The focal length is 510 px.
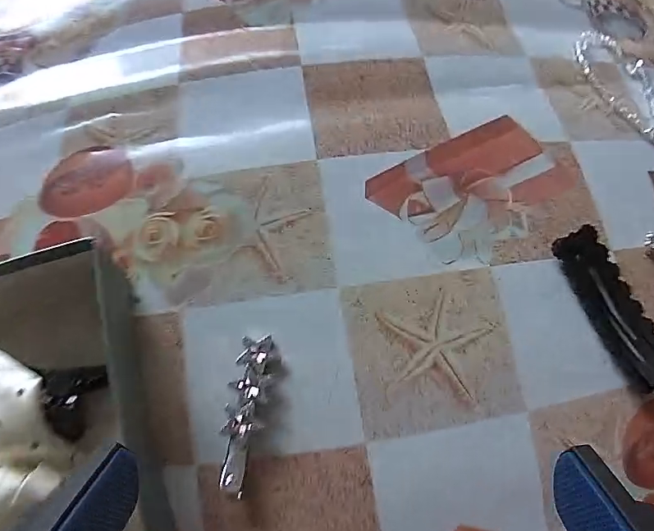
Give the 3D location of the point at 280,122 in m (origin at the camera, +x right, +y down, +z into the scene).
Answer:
(-0.023, -0.070, 0.242)

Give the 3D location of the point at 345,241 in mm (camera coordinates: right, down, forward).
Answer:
(8, -10, 217)

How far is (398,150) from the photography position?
0.24 metres

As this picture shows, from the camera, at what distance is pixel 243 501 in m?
0.17

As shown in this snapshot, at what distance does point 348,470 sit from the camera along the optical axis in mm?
179

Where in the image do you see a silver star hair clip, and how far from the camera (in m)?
(248, 411), 0.181 m

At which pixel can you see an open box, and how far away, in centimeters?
(110, 316), 17.3 centimeters

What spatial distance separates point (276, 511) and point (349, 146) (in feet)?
0.54

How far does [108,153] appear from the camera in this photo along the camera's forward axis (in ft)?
0.78

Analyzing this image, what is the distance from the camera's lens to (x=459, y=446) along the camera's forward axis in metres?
0.18

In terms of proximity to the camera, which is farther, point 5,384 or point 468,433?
point 468,433

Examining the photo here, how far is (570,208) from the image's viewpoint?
0.739ft

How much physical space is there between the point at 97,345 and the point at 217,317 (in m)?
0.05

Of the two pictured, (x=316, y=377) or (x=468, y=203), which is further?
(x=468, y=203)

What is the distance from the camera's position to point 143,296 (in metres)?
0.21

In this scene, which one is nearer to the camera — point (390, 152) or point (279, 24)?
point (390, 152)

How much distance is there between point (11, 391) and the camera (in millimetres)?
144

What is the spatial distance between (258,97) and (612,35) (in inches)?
9.47

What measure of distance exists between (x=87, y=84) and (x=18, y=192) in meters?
0.07
